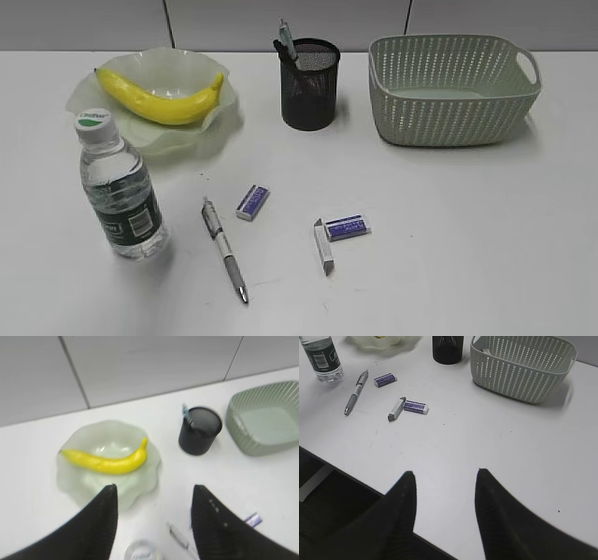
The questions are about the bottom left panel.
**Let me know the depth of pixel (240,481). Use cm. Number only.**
52.1

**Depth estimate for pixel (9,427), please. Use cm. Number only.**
57.6

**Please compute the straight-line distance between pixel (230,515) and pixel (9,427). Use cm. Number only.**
62.2

